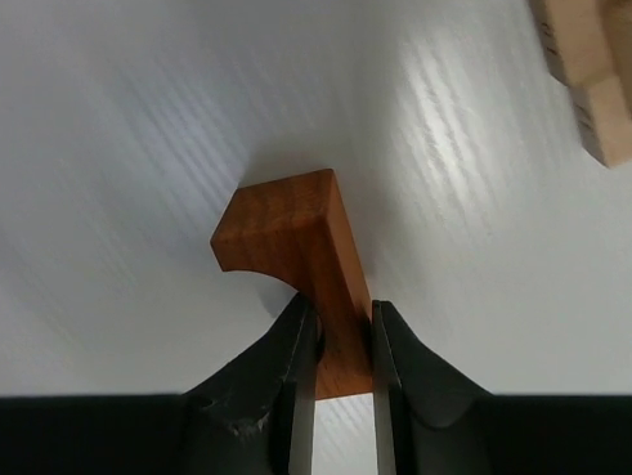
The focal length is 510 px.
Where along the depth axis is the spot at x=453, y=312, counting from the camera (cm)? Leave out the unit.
16.8

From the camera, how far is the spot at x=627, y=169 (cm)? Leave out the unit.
13.9

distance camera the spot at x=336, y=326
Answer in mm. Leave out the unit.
135

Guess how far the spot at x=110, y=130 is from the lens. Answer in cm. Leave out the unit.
14.0

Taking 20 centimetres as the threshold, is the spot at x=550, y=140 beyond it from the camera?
no

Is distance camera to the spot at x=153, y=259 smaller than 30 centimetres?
yes

